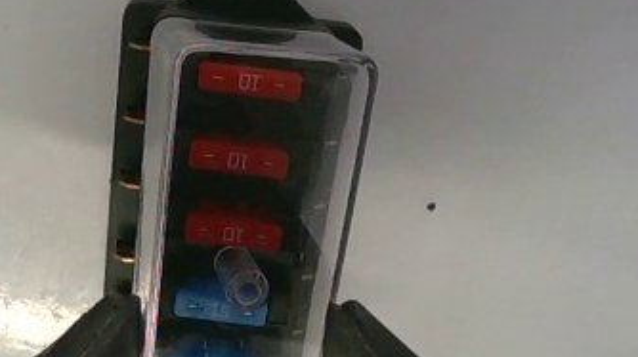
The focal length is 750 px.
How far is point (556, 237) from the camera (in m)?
0.192
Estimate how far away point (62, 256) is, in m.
0.187
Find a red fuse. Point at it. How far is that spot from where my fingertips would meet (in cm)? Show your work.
Where the fingertips would meet: at (217, 315), depth ≈ 14.9 cm
Red fuse: at (216, 153), depth ≈ 13.8 cm
Ahead = object depth - fingertip depth = 13.8 - 14.9 = -1.1 cm
Right of the fingertips ≈ 0.0 cm
Down from the fingertips ≈ -3.1 cm
Straight-line distance = √(ahead² + right² + down²) = √((-1.1)² + 0.0² + (-3.1)²) = 3.3 cm
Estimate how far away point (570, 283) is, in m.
0.197
